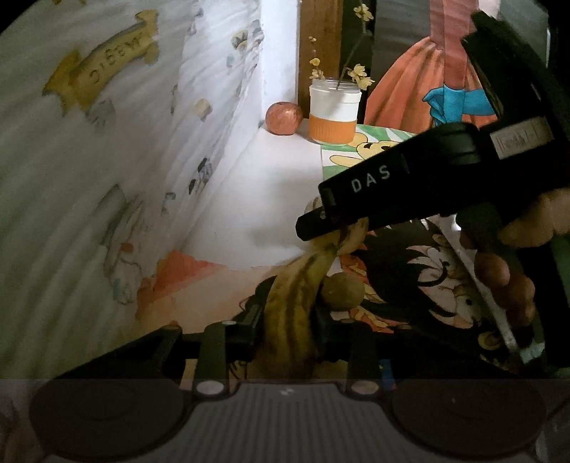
Question: Is it the case that the point at (337, 246) is closer to the camera than the red apple at (284, 118)? Reply YES or NO.
Answer: YES.

Question: how far is it the small round greenish fruit at (343, 290) to the red apple at (284, 118)
Reply in plain English.
Answer: From the small round greenish fruit at (343, 290) to the red apple at (284, 118) it is 13.5 in.

Question: Depth of the small round greenish fruit at (343, 290) from the viewer? Reply in plain English.
Answer: The small round greenish fruit at (343, 290) appears at a camera distance of 6.5 in.

Question: Estimate the distance from the camera to the point at (107, 123). Reply in plain English.
Answer: The estimated depth of the point at (107, 123) from the camera is 3.0 in.

Question: In this image, is the point at (122, 153) over 2 in away from the camera? Reply YES or NO.
Answer: YES.

Question: Checking: how far is the point at (218, 72) from my camera right now? Reply in plain English.
Answer: The point at (218, 72) sits 7.1 in from the camera.

Question: Distance between the point at (143, 76) and the point at (218, 72) please
Reply in plain English.
Answer: Straight-line distance, the point at (143, 76) to the point at (218, 72): 4.5 in.

